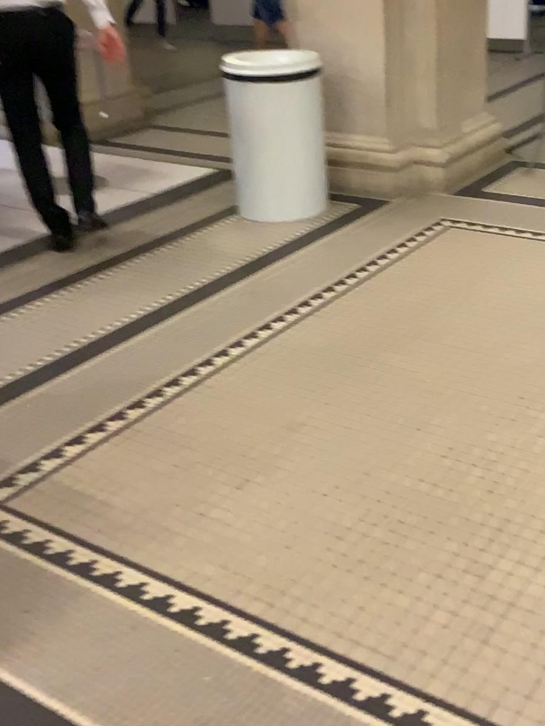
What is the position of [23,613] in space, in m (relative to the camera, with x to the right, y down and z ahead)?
(-0.54, 0.54, 2.19)

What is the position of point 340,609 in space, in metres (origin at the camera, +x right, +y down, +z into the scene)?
(0.14, 0.53, 2.12)

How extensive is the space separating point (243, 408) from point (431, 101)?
2.53 meters

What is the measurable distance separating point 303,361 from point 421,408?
1.60ft

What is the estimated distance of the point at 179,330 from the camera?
348 centimetres

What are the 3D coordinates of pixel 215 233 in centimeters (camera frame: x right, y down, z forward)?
(-25, -58, 443)

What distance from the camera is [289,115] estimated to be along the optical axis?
4379 millimetres

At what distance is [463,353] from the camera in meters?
3.17

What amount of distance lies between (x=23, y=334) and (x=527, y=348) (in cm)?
177

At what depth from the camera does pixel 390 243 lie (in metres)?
4.16

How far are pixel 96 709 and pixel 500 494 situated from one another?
109 cm

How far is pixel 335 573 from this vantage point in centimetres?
223

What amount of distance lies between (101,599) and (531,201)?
309cm

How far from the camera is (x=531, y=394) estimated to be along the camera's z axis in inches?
114

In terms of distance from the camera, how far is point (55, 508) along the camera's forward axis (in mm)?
2545

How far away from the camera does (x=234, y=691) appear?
1.93m

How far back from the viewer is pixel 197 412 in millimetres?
2929
